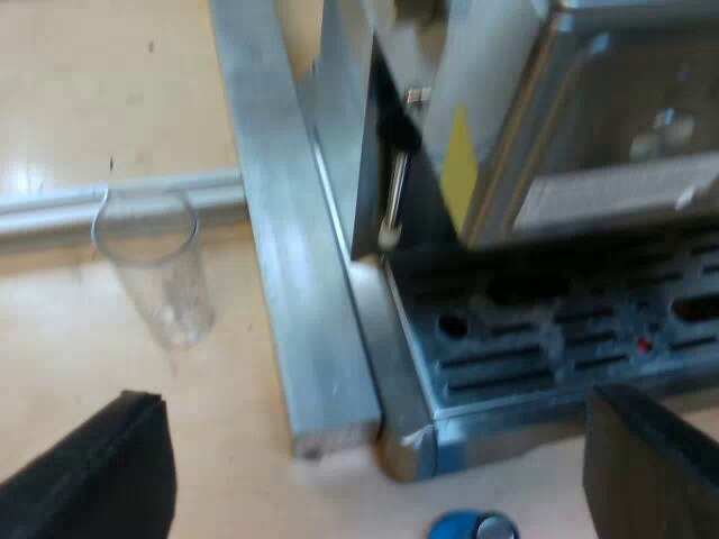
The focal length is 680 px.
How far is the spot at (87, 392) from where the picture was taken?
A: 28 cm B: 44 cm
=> B
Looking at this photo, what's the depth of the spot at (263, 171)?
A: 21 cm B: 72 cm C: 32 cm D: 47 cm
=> D
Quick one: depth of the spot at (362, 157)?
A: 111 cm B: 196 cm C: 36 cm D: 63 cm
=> C
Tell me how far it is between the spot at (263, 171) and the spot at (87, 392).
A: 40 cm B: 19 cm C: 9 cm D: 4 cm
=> B
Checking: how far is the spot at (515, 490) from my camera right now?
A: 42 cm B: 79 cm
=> A
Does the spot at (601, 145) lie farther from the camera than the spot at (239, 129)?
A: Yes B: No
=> B
